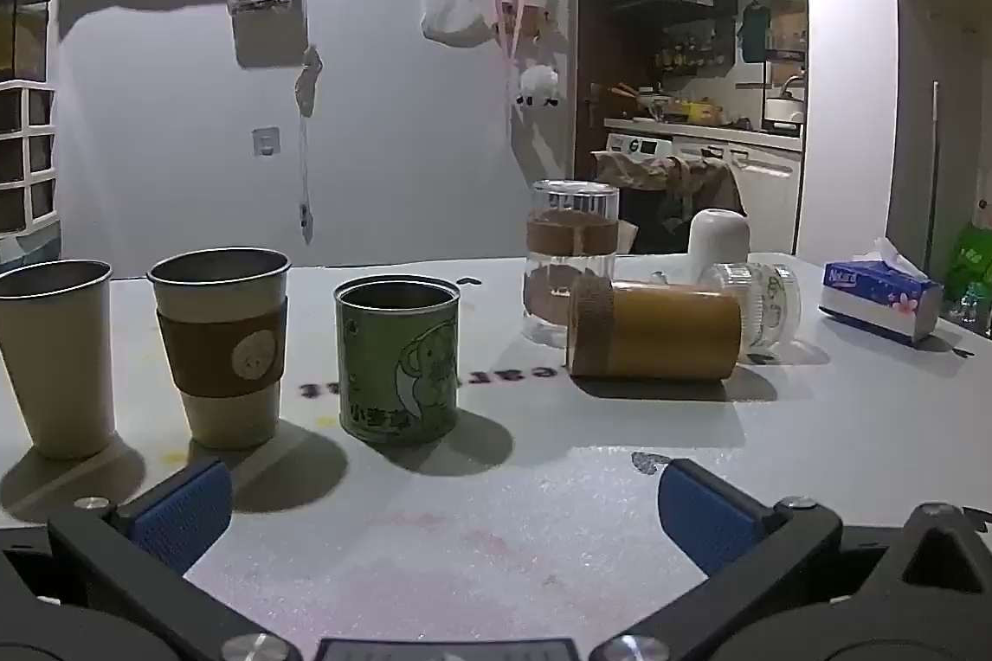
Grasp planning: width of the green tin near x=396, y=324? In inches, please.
2.5 in.
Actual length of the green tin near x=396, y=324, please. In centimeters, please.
9.8 cm.
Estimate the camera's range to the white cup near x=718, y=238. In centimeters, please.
53.3 cm.
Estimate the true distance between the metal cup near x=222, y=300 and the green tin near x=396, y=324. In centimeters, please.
8.6 cm.
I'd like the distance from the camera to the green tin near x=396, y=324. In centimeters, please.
32.3 cm.
